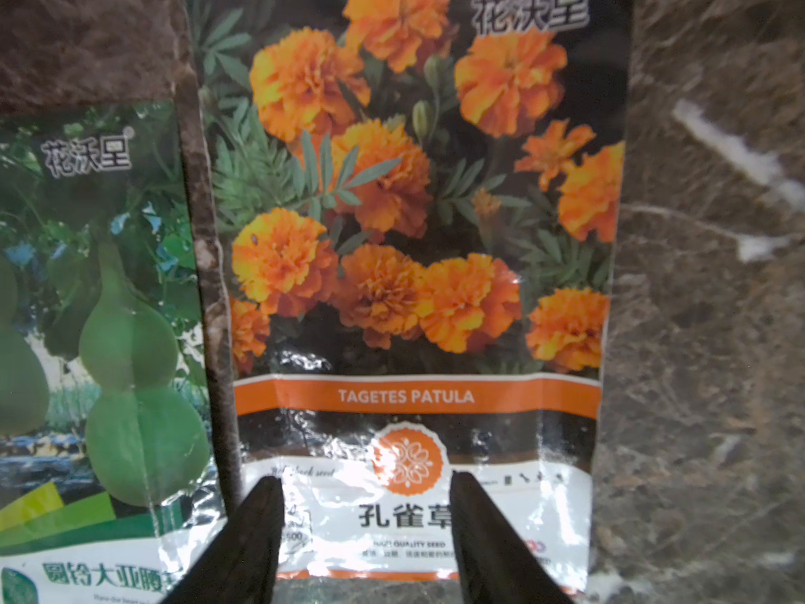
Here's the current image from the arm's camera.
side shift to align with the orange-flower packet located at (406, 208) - 11 millimetres to the right.
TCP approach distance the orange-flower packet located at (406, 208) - 34 millimetres.
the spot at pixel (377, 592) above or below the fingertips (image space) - Below.
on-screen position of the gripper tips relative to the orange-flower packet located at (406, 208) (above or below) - Below.
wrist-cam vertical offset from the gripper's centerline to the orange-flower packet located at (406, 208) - 67 millimetres up.
